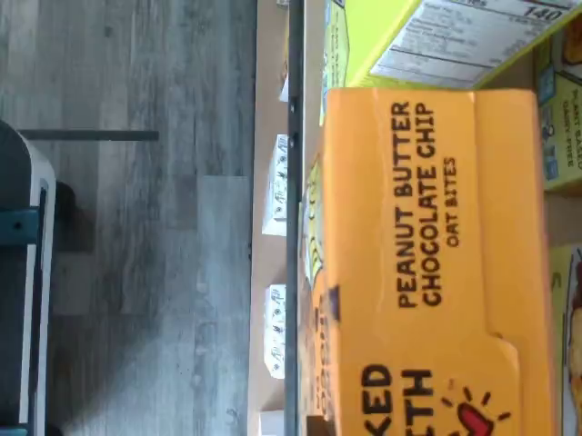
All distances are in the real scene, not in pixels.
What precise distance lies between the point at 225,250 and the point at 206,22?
43.8 centimetres

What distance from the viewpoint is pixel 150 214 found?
98.2 centimetres

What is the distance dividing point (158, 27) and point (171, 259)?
438 millimetres

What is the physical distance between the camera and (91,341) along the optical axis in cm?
93.7

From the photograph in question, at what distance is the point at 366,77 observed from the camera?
0.22m

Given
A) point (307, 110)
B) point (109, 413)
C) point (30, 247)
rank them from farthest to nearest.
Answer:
point (109, 413)
point (30, 247)
point (307, 110)

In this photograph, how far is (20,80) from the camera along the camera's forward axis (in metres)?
0.99

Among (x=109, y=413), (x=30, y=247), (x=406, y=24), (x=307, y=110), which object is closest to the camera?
(x=406, y=24)

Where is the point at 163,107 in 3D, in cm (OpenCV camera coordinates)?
(-25.0, -22.2, 101.4)

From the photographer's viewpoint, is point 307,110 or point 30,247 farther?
point 30,247

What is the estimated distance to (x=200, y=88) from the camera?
1029 mm

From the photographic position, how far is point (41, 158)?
0.69 meters

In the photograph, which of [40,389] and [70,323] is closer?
[40,389]

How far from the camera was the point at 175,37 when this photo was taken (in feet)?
3.40

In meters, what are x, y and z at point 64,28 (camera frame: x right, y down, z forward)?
(-0.432, -0.367, 1.015)

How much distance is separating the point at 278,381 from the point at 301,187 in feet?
2.18

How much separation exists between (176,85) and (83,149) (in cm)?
20.5

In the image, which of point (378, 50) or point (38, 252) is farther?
point (38, 252)

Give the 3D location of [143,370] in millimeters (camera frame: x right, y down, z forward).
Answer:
(-265, 242, 940)

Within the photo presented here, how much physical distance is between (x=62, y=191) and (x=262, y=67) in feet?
1.31

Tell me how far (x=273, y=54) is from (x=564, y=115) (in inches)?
30.40

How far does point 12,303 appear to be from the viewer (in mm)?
622

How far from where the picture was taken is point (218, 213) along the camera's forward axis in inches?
39.41
